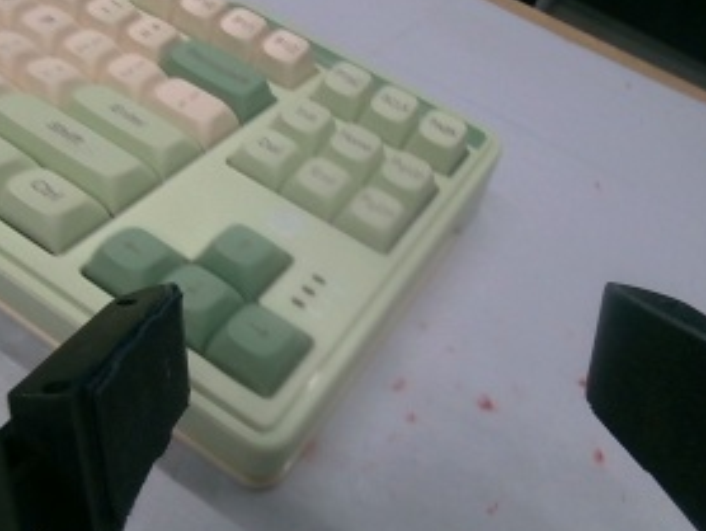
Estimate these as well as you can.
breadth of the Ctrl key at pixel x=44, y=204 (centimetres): 2.3
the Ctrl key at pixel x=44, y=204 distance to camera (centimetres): 13.7
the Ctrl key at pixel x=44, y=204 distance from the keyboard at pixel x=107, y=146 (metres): 0.028
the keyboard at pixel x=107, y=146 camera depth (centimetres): 15.5
